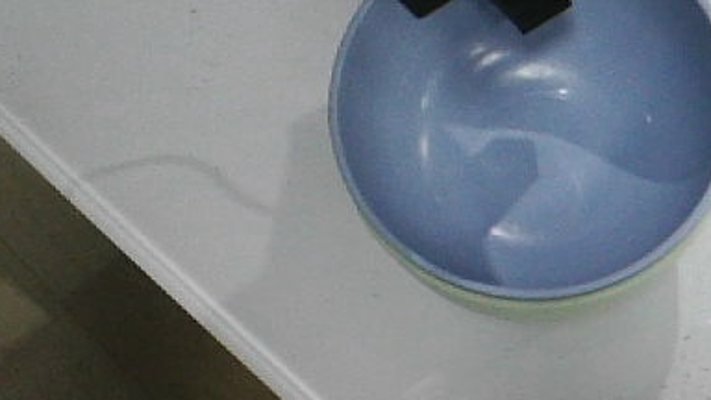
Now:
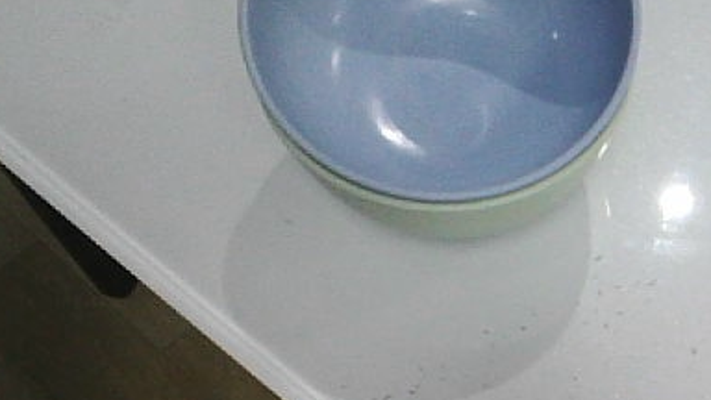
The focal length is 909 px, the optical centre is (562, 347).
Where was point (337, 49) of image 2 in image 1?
[426, 135]
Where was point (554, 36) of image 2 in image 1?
[648, 109]
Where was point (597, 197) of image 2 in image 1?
[685, 272]
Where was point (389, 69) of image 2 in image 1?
[477, 144]
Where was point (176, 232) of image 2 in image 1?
[268, 308]
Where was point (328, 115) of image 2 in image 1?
[416, 197]
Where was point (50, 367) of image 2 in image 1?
[149, 368]
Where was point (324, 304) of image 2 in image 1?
[410, 384]
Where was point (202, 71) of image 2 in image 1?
[294, 141]
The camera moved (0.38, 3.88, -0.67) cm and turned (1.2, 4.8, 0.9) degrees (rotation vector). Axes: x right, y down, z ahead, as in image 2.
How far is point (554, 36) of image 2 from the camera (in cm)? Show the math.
Same point in image 1: (648, 109)
Lens distortion: small
With the camera's turn undone = (648, 109) rotated by (-1.2, -4.8, -0.9) degrees = (568, 129)
Shift in y = 129 − 36 = 93 px
Pixels from centre = 129 − 347 = -218 px
Depth = (focal length × move down − pixels from centre × move ahead) / shift = (909 × 3.88 − (-218) × (-0.67)) / 93 = (3526.92 − 146.06) / 93 = 3380.86 / 93 = 36.4 cm
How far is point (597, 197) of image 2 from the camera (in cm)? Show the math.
Same point in image 1: (685, 272)
Lens distortion: small
With the camera's turn undone = (685, 272) rotated by (-1.2, -4.8, -0.9) degrees = (607, 290)
Shift in y = 290 − 197 = 93 px
Pixels from centre = 290 − 347 = -57 px
Depth = (focal length × move down − pixels from centre × move ahead) / shift = (909 × 3.88 − (-57) × (-0.67)) / 93 = (3526.92 − 38.19) / 93 = 3488.73 / 93 = 37.5 cm
